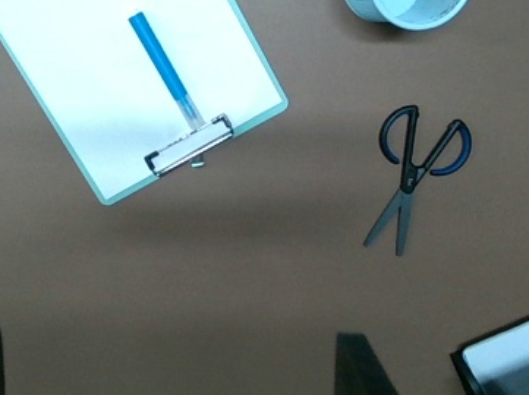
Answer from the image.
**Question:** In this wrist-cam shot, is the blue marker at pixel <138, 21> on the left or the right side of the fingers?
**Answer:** Left

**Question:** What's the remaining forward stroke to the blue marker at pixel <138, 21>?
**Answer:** 0.40 meters

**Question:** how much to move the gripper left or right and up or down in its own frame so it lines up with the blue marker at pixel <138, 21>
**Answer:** Left by 0.06 meters; up by 0.13 meters

